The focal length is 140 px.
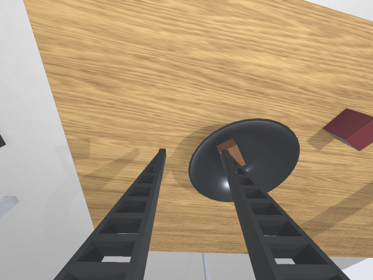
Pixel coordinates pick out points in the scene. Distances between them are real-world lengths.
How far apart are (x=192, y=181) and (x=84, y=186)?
0.217 meters

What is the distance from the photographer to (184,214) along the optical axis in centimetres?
33.3

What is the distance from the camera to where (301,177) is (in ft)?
0.918

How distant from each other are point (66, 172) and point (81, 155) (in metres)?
1.531

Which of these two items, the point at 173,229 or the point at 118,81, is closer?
the point at 118,81

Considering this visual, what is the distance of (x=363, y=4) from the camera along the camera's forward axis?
778 mm

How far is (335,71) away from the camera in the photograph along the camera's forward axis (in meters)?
0.177

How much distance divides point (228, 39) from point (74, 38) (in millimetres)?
168

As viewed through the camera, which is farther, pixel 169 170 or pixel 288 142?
pixel 169 170

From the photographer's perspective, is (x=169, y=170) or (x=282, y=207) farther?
(x=282, y=207)

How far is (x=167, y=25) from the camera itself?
5.73 inches

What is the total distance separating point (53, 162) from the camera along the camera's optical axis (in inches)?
50.19

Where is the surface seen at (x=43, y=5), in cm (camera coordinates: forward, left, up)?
(13.4, 14.0, 13.2)

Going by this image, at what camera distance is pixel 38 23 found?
0.463 ft

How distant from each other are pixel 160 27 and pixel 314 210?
50.8 centimetres

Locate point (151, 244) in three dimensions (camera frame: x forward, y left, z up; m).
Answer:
(0.410, 0.106, -0.314)

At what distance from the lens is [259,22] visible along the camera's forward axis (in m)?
0.148
